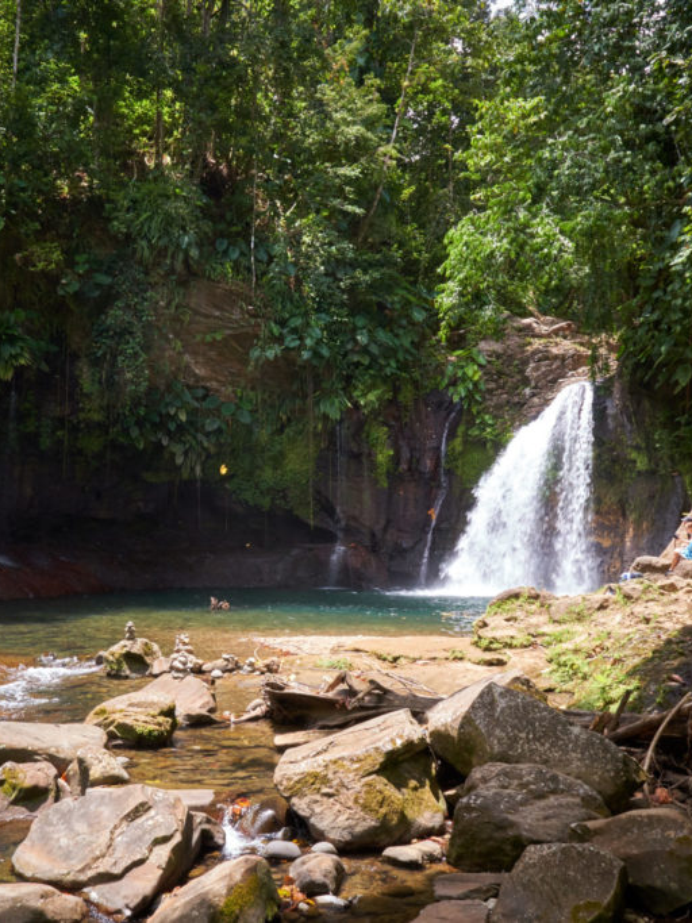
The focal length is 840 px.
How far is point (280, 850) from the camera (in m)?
4.957
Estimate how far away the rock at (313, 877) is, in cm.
455.1
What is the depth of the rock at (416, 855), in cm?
484.8
